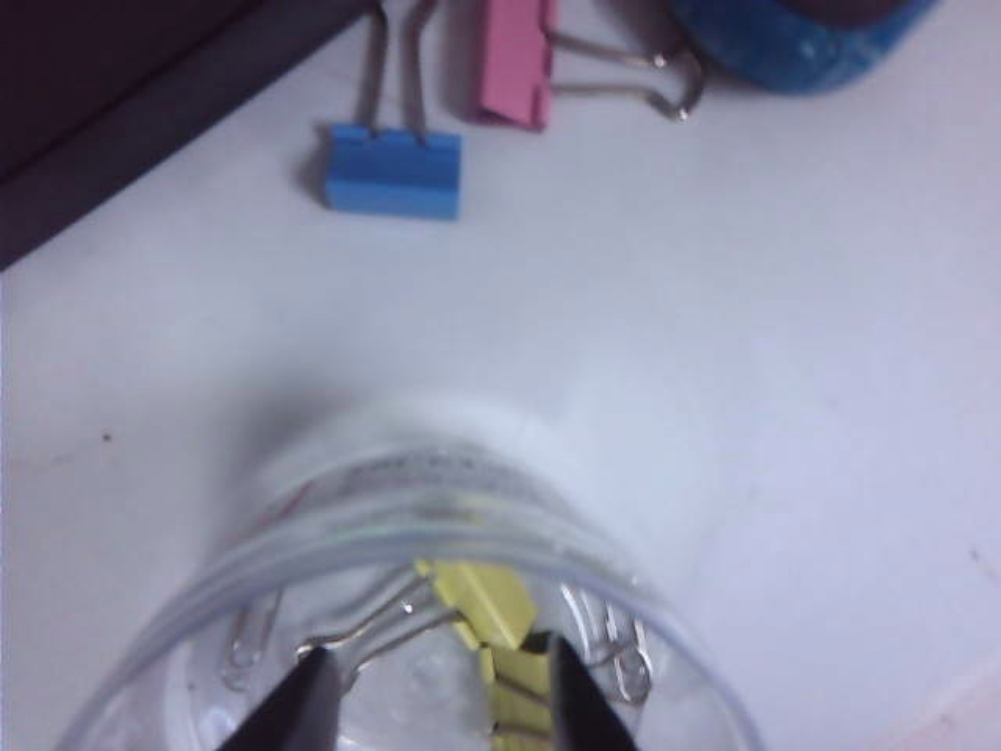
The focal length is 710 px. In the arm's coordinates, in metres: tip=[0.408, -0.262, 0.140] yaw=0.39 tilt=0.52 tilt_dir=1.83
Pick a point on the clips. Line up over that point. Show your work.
Clips: at (488, 603)
Going straight down, the gripper lands at: (449, 563)
Gap right in the picture ~ 0.009 m
Gap up in the picture ~ -0.008 m
Picture right, in the arm's axes = (cos(yaw), sin(yaw)) = (cos(0.39), sin(0.39)) = (0.925, 0.380)
Picture up, in the arm's axes = (-sin(yaw), cos(yaw)) = (-0.380, 0.925)
Move = gap right * picture right + gap up * picture up = 0.009 * (0.925, 0.380) + (-0.008) * (-0.380, 0.925) = (0.011, -0.004) m
Goal = tip + move = (0.408, -0.262) + (0.011, -0.004) = (0.419, -0.266) m
Length of the move = sqrt(0.011**2 + (-0.004)**2) = 0.012 m
Lined up already (within 0.02 m)? 0.012 < 0.02, so yes
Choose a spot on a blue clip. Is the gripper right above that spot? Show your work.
Blue clip: at (394, 171)
Going straight down, the gripper lands at: (449, 563)
Gap right in the picture ~ -0.012 m
Gap up in the picture ~ 0.078 m
Picture right, in the arm's axes = (cos(yaw), sin(yaw)) = (cos(0.39), sin(0.39)) = (0.925, 0.380)
Picture up, in the arm's axes = (-sin(yaw), cos(yaw)) = (-0.380, 0.925)
Move = gap right * picture right + gap up * picture up = -0.012 * (0.925, 0.380) + 0.078 * (-0.380, 0.925) = (-0.041, 0.068) m
Goal = tip + move = (0.408, -0.262) + (-0.041, 0.068) = (0.367, -0.194) m
Length of the move = sqrt((-0.041)**2 + 0.068**2) = 0.079 m
Lined up (within 0.02 m)? 0.079 >= 0.02, so no
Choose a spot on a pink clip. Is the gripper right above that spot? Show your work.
Pink clip: at (518, 63)
Going straight down, the gripper lands at: (449, 563)
Gap right in the picture ~ 0.011 m
Gap up in the picture ~ 0.100 m
Picture right, in the arm's axes = (cos(yaw), sin(yaw)) = (cos(0.39), sin(0.39)) = (0.925, 0.380)
Picture up, in the arm's axes = (-sin(yaw), cos(yaw)) = (-0.380, 0.925)
Move = gap right * picture right + gap up * picture up = 0.011 * (0.925, 0.380) + 0.100 * (-0.380, 0.925) = (-0.028, 0.097) m
Goal = tip + move = (0.408, -0.262) + (-0.028, 0.097) = (0.380, -0.165) m
Length of the move = sqrt((-0.028)**2 + 0.097**2) = 0.101 m
Lined up (within 0.02 m)? 0.101 >= 0.02, so no
